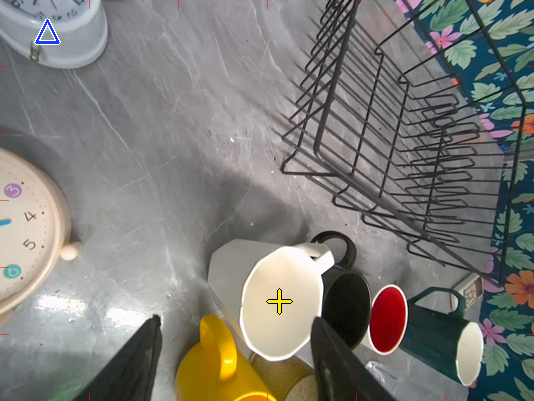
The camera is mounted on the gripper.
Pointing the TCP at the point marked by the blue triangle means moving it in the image up.
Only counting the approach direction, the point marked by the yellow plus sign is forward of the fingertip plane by 0.097 m.
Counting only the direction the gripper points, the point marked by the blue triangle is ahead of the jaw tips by 0.144 m.
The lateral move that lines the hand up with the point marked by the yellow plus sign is 0.044 m to the right.
